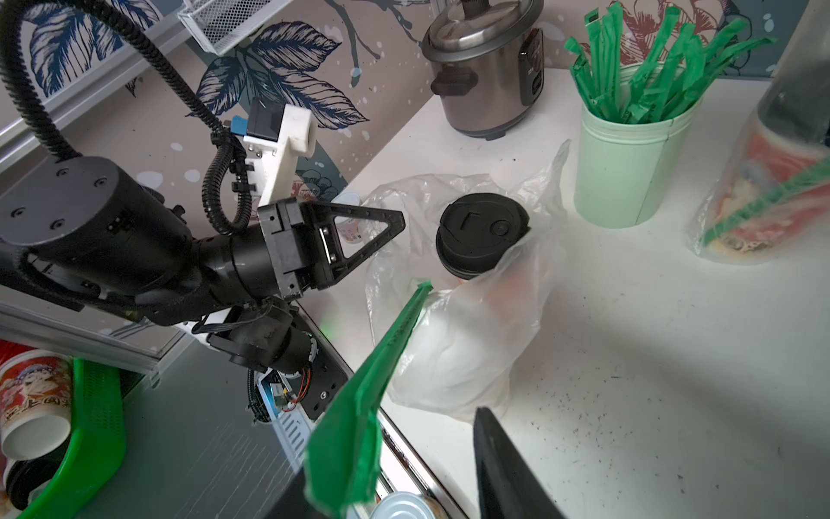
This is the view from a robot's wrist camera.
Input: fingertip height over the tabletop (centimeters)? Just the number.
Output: 29.1
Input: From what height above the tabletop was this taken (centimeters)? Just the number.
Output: 39.1
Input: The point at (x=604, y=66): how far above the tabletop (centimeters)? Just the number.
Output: 17.1
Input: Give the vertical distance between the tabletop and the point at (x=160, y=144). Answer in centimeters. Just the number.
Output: 25.7
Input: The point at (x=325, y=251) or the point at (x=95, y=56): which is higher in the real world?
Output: point at (x=95, y=56)
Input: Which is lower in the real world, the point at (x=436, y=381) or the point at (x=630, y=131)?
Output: point at (x=630, y=131)
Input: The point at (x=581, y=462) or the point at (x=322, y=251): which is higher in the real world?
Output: point at (x=322, y=251)
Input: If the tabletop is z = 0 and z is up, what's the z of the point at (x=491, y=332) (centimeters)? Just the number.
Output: 22.7
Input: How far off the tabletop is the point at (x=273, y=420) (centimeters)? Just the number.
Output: 0.0
